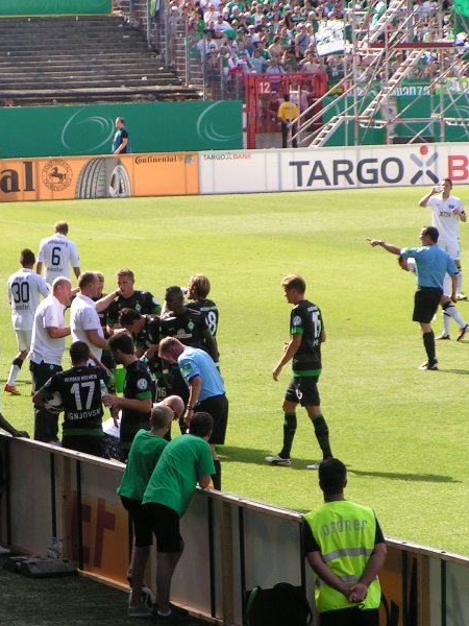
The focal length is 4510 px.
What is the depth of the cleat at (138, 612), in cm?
3514.5
